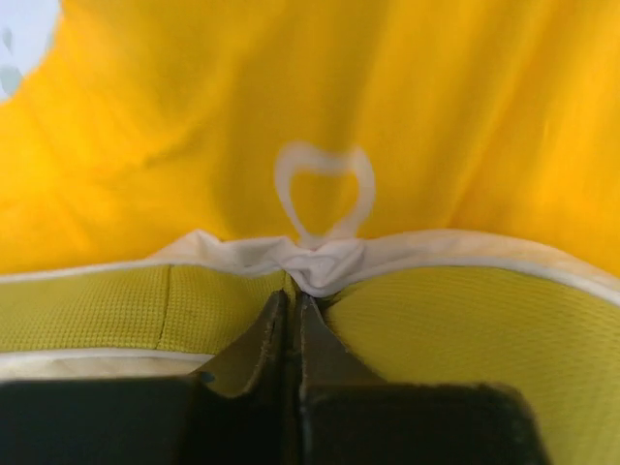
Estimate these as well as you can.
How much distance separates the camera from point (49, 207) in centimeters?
16.0cm.
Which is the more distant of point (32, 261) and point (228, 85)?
Point (32, 261).
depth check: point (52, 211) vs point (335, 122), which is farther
Point (52, 211).
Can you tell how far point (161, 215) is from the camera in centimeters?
15.6cm.
